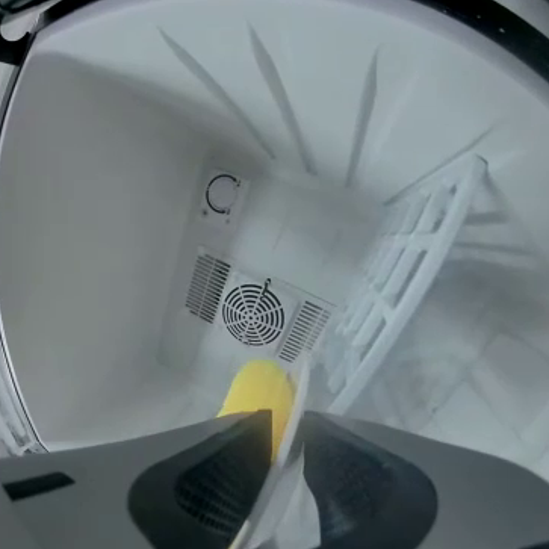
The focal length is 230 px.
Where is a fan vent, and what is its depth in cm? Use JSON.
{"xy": [209, 276], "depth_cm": 27.9}
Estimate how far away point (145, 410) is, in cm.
26.5
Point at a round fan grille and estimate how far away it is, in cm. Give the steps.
Location: (253, 313)
Edges: (222, 319), (283, 311)
Apparent size = sqrt((283 - 222)^2 + (319 - 311)^2) = 62 px
Actual size: about 7.9 cm
Distance = focal length * actual size / apparent size = 230 * 7.9 / 62 = 29.3 cm
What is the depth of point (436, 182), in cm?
9.3
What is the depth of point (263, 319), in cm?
27.4
